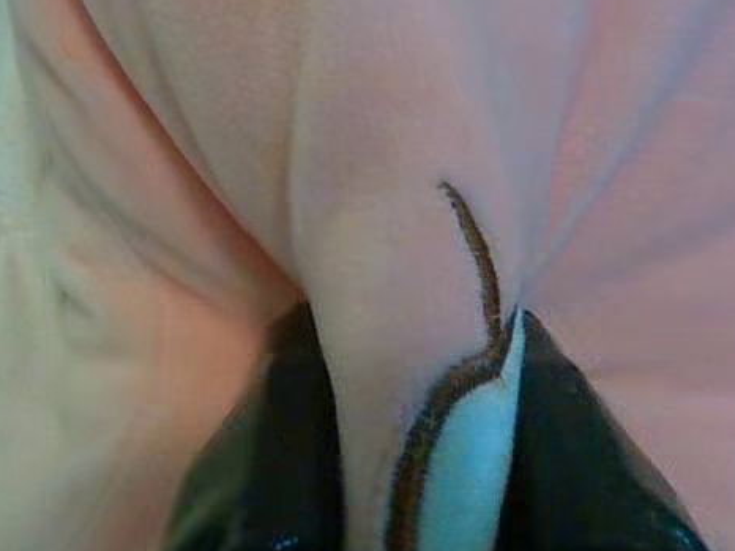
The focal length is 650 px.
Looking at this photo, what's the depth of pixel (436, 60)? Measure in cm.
6.6 cm

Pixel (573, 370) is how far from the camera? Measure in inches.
2.6 in

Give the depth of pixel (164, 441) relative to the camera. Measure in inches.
3.8 in

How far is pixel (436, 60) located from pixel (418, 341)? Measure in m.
0.029 m

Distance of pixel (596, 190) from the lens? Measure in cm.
9.3 cm

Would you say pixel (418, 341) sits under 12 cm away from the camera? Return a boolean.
true

